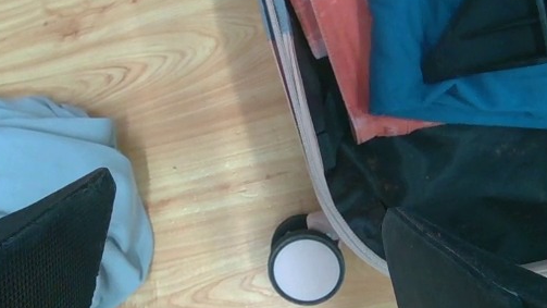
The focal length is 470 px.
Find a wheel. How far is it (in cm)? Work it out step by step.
Location: (306, 256)
Opposite edges: (273, 239), (337, 292)
Size in pixels = √((337 - 273)² + (292 - 239)²) = 83 px
True size ≈ 5.8 cm
Depth = focal length × true size / size in pixels = 470 × 5.8 / 83 = 32.8 cm
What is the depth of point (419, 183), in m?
0.360
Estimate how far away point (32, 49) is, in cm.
44.3
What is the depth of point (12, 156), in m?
0.353
